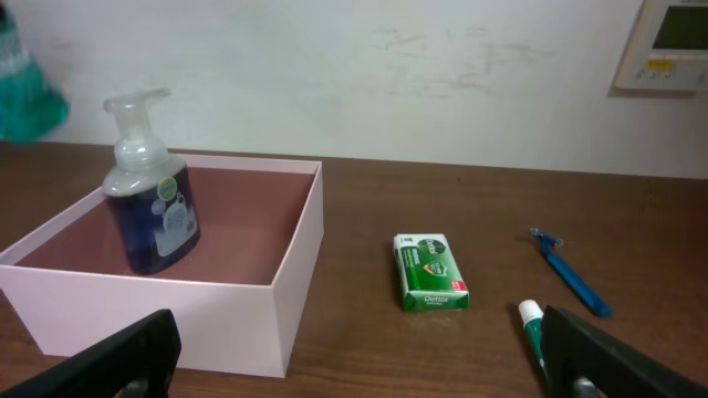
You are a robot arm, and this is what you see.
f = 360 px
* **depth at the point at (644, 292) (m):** 0.35
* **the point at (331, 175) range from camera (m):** 0.57
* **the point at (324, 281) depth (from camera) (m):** 0.36
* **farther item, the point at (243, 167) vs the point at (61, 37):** point at (61, 37)
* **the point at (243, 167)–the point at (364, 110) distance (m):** 0.27
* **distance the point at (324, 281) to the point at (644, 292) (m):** 0.32
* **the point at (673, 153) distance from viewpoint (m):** 0.57
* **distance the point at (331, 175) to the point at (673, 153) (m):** 0.55
